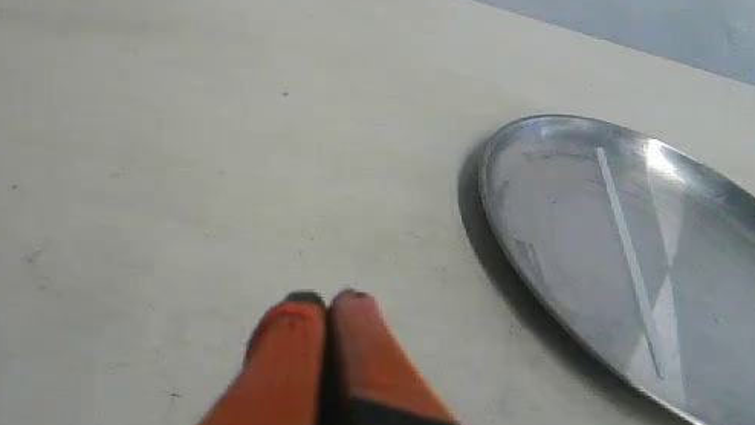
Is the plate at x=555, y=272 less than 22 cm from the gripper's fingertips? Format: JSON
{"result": false}
